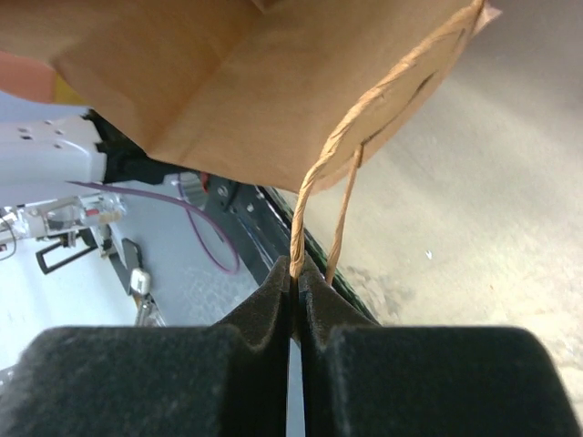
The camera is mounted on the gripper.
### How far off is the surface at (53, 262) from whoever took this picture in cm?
200.8 centimeters.

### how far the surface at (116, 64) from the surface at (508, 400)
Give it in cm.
24.5 centimeters.

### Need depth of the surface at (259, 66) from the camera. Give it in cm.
27.4 centimeters.

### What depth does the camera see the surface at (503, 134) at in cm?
23.8 centimeters.

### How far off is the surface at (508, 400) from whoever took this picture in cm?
3.0 centimeters.

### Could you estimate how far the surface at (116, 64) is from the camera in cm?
21.0 centimeters.

